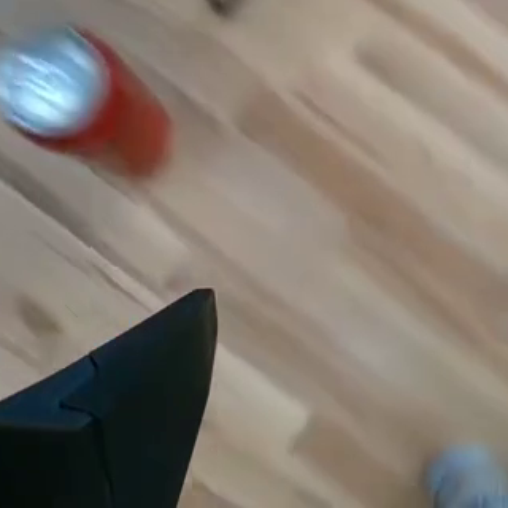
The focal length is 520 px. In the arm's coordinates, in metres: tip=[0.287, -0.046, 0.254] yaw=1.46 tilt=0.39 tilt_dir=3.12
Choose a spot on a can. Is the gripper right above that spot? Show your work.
Can: pixel (67, 92)
Where the gripper would land: (356, 258)
Gap right in the image ~ -0.144 m
Gap up in the image ~ 0.086 m
Image right, in the arm's axes = (cos(yaw), sin(yaw)) = (cos(1.46), sin(1.46)) = (0.111, 0.994)
Image up, in the arm's axes = (-sin(yaw), cos(yaw)) = (-0.994, 0.111)
Move = gap right * image right + gap up * image up = -0.144 * (0.111, 0.994) + 0.086 * (-0.994, 0.111) = (-0.101, -0.134) m
Goal = tip + move = (0.287, -0.046) + (-0.101, -0.134) = (0.186, -0.180) m
Distance to move = sqrt((-0.101)**2 + (-0.134)**2) = 0.168 m
Lined up (within 0.02 m)? 0.168 >= 0.02, so no
